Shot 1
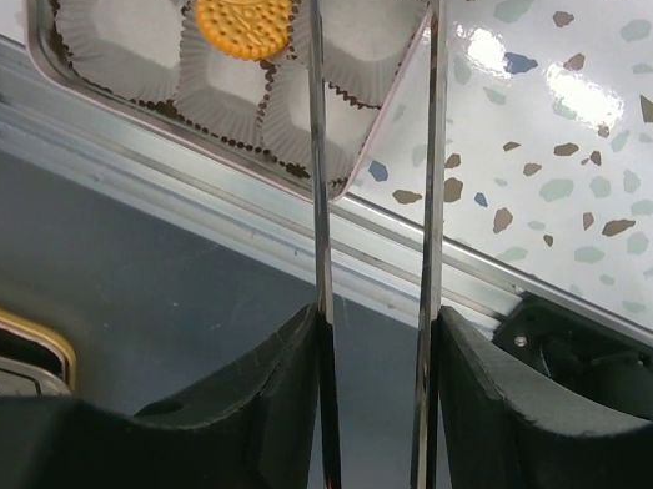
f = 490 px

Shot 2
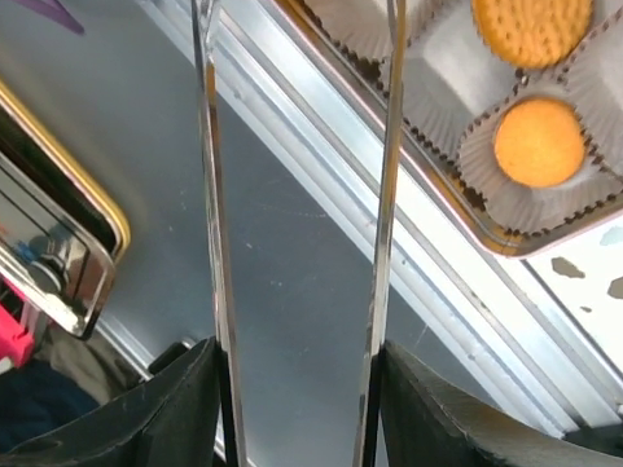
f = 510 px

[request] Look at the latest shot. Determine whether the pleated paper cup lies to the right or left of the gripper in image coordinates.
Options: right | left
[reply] right
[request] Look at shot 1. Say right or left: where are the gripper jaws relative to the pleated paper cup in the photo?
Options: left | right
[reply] right
